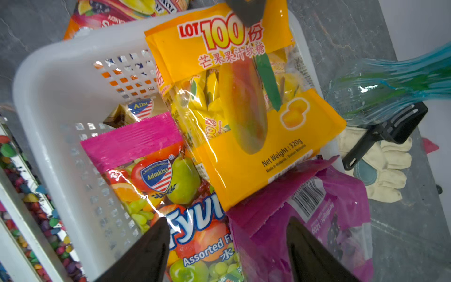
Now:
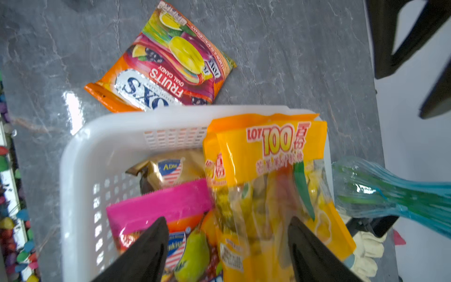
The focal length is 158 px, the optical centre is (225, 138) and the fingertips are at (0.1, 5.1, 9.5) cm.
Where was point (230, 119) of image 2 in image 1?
[162, 25]
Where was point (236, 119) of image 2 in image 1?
[169, 23]
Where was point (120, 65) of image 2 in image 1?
[72, 27]
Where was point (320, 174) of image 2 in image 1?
[294, 65]
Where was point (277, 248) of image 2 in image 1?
[239, 138]
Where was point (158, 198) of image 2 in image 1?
[132, 132]
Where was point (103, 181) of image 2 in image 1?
[74, 124]
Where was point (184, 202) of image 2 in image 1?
[159, 134]
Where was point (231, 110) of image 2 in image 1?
[164, 19]
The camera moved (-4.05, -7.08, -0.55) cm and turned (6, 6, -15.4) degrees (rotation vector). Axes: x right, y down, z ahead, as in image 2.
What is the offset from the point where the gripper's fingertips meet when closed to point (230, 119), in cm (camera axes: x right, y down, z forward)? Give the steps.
Match in image 1: (162, 25)
Lens distortion: small
Corrected for the turn = (162, 25) rotated by (-6, -6, 15.4) degrees = (177, 31)
Shift in y = 31 - 119 = -88 px
Pixels from centre = 31 - 138 = -107 px
Depth = (focal length * move down - pixels from centre * move ahead) / shift = (158 * (-7.08) - (-107) * (-0.55)) / (-88) = (-1118.64 - 58.85) / (-88) = -1177.49 / (-88) = 13.4 cm
Right of the camera = (x - centre x) * depth / focal length = (230 - 225) * 13.4 / 158 = 0.4 cm
Down from the camera = (y - centre y) * depth / focal length = (119 - 138) * 13.4 / 158 = -1.6 cm
From the fingertips = (right, down, depth) - fingertips = (0.4, -1.6, 13.4) - (0.1, 5.1, 9.5) = (0.3, -6.7, 3.9) cm
Would the fingertips close on that exact spot? no
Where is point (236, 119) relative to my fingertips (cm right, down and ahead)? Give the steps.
Match in image 1: (169, 23)
Lens distortion: small
Corrected for the turn = (169, 23) rotated by (-6, -6, 15.4) degrees = (184, 31)
Shift in y = 31 - 119 = -88 px
Pixels from centre = 31 - 138 = -107 px
Depth = (focal length * move down - pixels from centre * move ahead) / shift = (158 * (-7.08) - (-107) * (-0.55)) / (-88) = (-1118.64 - 58.85) / (-88) = -1177.49 / (-88) = 13.4 cm
Right of the camera ≈ 0.9 cm
Down from the camera ≈ -1.4 cm
From the fingertips = (right, down, depth) - fingertips = (0.9, -1.4, 13.4) - (0.1, 5.1, 9.5) = (0.8, -6.5, 3.9) cm
Would the fingertips close on that exact spot? no
